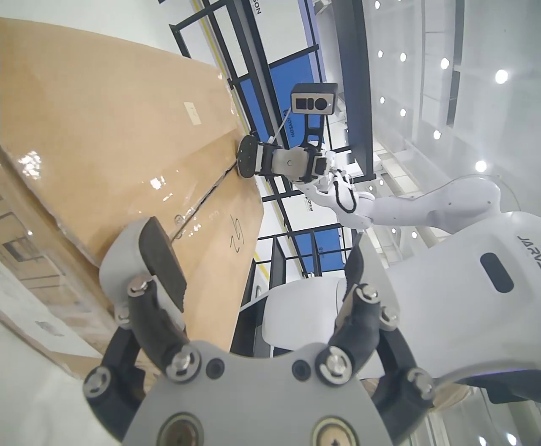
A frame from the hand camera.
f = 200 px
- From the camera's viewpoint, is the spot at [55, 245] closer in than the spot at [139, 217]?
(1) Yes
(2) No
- (1) Yes
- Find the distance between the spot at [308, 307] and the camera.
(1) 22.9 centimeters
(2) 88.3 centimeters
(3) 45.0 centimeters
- (3) 45.0 centimeters
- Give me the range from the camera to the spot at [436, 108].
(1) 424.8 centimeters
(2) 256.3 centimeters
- (1) 424.8 centimeters
